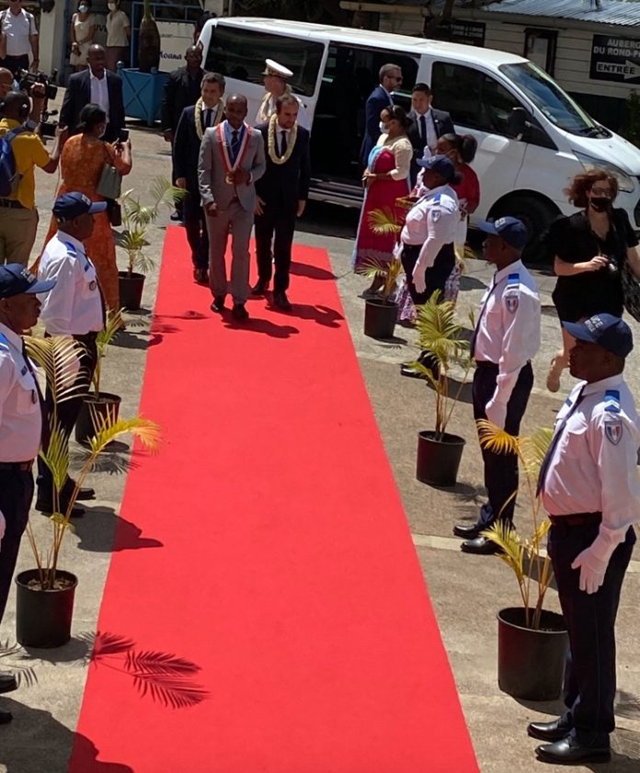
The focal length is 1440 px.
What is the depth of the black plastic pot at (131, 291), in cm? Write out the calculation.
Opposite edges: (131, 272), (131, 312)
Physical size ≈ 35.2 cm
Size in pixels = 312 - 272 = 40 px
Distance from the camera = focal length · physical size / size in pixels = 1440 · 35.2 / 40 = 1267.2 cm
